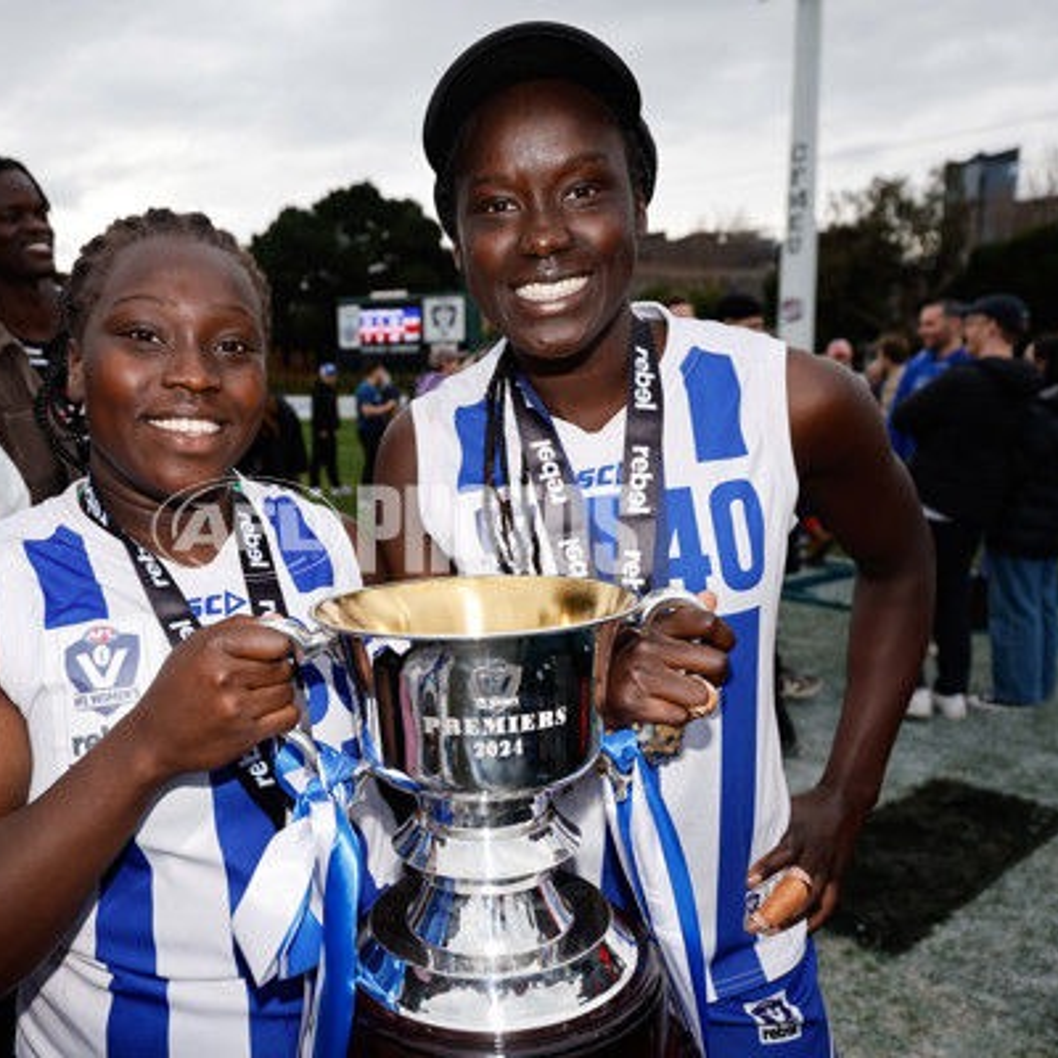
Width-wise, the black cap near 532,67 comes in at 18.3 cm.
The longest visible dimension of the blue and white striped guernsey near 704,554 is 66.6 cm.
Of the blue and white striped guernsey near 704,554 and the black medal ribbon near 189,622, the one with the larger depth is the blue and white striped guernsey.
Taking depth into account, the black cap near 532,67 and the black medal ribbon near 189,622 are 57.9 cm apart.
